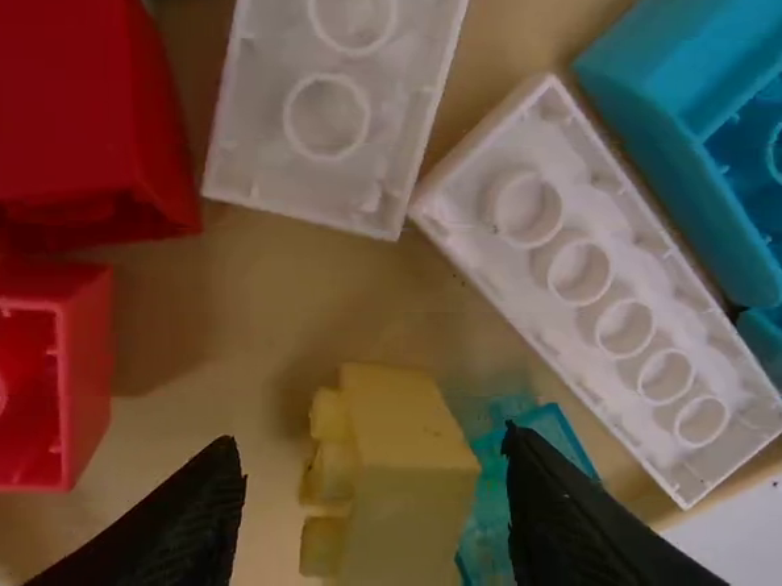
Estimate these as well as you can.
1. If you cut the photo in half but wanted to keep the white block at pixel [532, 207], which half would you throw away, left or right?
left
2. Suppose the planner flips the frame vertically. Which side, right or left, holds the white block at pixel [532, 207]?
right
